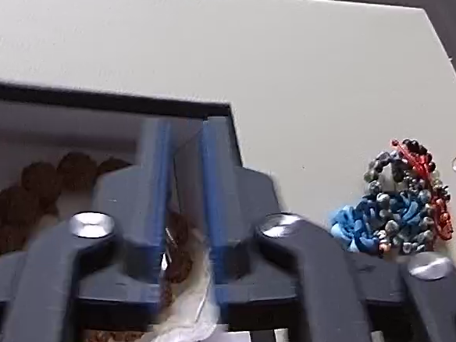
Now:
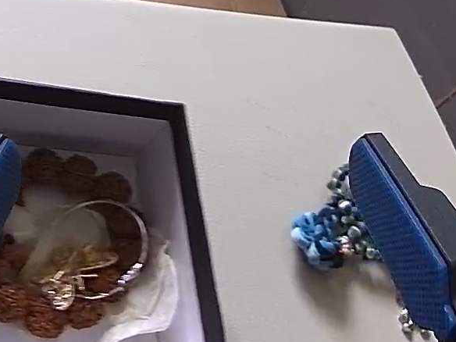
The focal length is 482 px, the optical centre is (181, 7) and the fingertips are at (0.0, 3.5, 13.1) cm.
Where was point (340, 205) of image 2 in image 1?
[378, 198]
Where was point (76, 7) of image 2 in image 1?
out of view
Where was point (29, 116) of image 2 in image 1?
[62, 120]
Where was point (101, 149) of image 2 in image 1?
[137, 150]
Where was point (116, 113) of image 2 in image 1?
[157, 115]
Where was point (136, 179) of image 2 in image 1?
[175, 179]
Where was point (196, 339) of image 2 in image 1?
out of view
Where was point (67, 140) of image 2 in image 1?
[101, 143]
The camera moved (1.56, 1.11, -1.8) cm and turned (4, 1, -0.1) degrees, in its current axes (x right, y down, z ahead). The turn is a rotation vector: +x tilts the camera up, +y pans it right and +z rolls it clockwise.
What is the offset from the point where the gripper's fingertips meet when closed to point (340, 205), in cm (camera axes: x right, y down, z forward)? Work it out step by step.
Match in image 1: (378, 198)
Lens distortion: too large to triangulate
Depth ≈ 27.6 cm
Right of the camera ≈ 10.1 cm
Down from the camera ≈ 12.5 cm
From the fingertips = (right, down, depth) - fingertips = (10.1, 12.5, 27.6) - (0.0, 3.5, 13.1) = (10.1, 9.0, 14.5) cm
If I closed now, would that point be between the fingertips? no
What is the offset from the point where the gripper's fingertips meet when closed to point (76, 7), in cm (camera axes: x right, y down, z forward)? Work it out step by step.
Match in image 1: out of view, so can't triangulate
Depth ≈ 31.0 cm
Right of the camera = (x - centre x) × depth / focal length = (76 - 181) × 31.0 / 482 = -6.8 cm
Down from the camera = (y - centre y) × depth / focal length = (7 - 7) × 31.0 / 482 = 0.0 cm
From the fingertips = (right, down, depth) - fingertips = (-6.8, 0.0, 31.0) - (0.0, 3.5, 13.1) = (-6.8, -3.5, 17.9) cm
If I closed now, would that point be between the fingertips? no
